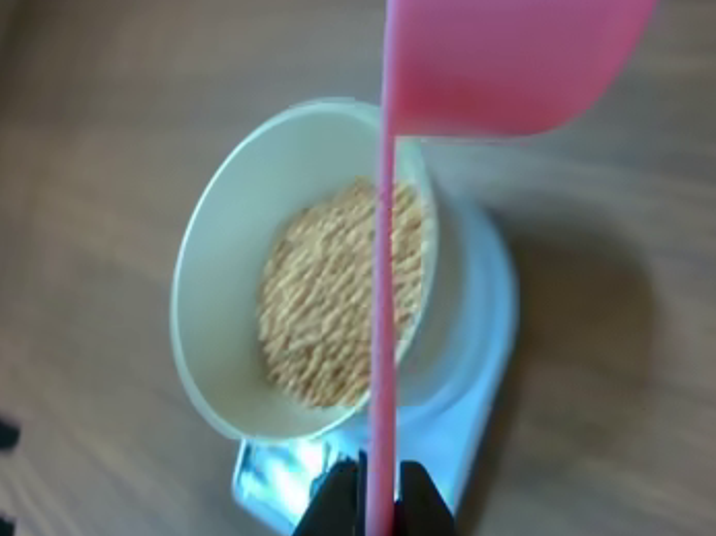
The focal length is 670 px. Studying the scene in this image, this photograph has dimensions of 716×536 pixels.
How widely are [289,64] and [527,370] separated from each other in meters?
0.311

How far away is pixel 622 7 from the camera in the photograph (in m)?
0.111

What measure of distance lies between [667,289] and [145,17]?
0.591m

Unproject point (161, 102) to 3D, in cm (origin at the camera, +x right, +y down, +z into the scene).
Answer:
(-18.3, -15.6, 62.7)

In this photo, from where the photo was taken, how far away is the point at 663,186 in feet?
1.051

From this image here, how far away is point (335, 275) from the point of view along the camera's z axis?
0.356 meters

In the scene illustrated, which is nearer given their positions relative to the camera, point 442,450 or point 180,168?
point 442,450

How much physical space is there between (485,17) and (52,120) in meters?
0.755

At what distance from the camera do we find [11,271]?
73.5 cm

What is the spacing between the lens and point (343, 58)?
486 mm

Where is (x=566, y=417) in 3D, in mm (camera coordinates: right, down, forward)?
(102, 73, 325)

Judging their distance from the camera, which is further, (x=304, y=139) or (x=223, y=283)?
(x=223, y=283)

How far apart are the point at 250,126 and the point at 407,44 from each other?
1.421 ft

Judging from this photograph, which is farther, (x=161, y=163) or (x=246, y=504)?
(x=161, y=163)

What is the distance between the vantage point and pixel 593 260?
13.16 inches

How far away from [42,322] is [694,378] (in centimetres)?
59.0

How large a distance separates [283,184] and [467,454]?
18.0 centimetres

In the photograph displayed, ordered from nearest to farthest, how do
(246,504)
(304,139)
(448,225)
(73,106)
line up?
(448,225)
(304,139)
(246,504)
(73,106)

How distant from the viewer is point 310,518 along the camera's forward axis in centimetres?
7.5

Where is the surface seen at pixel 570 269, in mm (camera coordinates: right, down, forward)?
(109, 0, 340)

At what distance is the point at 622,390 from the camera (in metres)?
0.311

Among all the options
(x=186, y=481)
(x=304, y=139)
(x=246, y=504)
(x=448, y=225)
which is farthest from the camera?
(x=186, y=481)

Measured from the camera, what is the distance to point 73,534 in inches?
21.66
